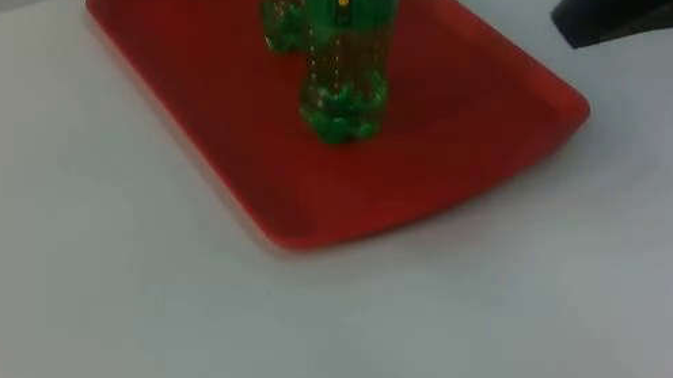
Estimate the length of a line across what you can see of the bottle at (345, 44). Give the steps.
Physical size ≈ 5.2 cm
Opposite edges: (307, 44), (389, 45)
Size in pixels = √((389 − 307)² + (45 − 44)²) = 82 px
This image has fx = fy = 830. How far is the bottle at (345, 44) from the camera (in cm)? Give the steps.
Distance = focal length × physical size / size in pixels = 830 × 5.2 / 82 = 52.6 cm
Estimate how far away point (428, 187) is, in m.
0.552
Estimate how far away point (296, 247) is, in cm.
51.4
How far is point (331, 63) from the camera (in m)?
0.541
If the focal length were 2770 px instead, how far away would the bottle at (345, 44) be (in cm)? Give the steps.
Distance = focal length × physical size / size in pixels = 2770 × 5.2 / 82 = 175.7 cm
